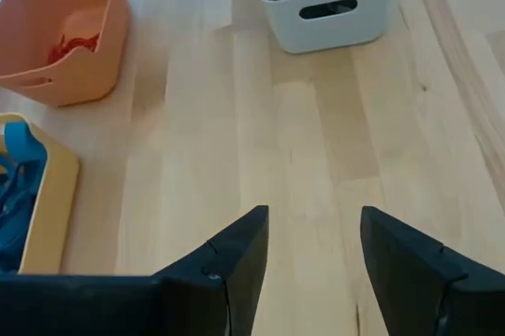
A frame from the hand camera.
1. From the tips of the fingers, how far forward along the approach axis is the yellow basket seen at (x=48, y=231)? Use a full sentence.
Counting only the direction the gripper points, the yellow basket seen at (x=48, y=231) is ahead of the jaw tips by 6.7 in.
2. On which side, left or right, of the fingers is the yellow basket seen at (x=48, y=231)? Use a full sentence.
Compared with the jaws, the yellow basket seen at (x=48, y=231) is off to the left.
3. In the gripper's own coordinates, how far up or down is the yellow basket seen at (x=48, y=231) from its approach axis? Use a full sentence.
The TCP, moving up or down in the tool frame to center on the yellow basket seen at (x=48, y=231), needs to go 4.3 in down.
